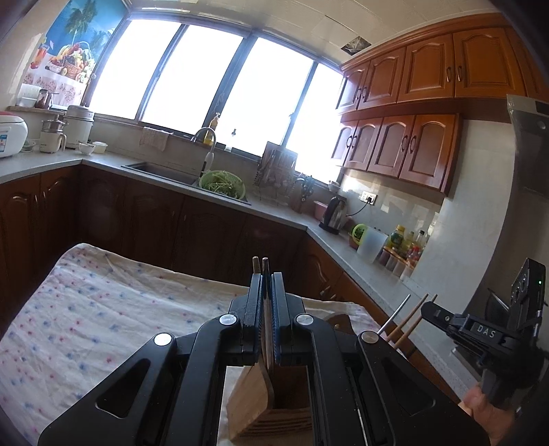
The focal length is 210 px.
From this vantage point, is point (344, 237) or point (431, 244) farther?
point (344, 237)

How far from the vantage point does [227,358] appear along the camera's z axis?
65 millimetres

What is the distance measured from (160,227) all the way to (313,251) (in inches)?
33.12

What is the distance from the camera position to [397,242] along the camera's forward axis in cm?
108.7

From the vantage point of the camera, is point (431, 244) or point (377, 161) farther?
point (377, 161)

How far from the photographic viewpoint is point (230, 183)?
1.347 meters

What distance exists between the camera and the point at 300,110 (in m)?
1.711

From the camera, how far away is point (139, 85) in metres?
1.340

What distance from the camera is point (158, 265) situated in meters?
1.130

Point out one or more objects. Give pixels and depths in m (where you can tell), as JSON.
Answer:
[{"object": "wooden utensil holder", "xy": [271, 408]}, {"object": "cloth-covered counter", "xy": [102, 302], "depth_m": 0.264}]

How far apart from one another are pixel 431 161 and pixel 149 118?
205.7 centimetres

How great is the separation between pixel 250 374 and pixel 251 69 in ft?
6.714

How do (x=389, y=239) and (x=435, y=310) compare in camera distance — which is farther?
(x=389, y=239)

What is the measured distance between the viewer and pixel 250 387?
15.5 cm

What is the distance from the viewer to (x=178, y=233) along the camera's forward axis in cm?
110.4

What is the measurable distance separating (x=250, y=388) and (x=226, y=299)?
265mm

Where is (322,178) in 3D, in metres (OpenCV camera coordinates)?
(0.554, -0.443, 1.930)

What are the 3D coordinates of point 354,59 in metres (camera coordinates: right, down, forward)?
(0.786, -1.436, 1.284)
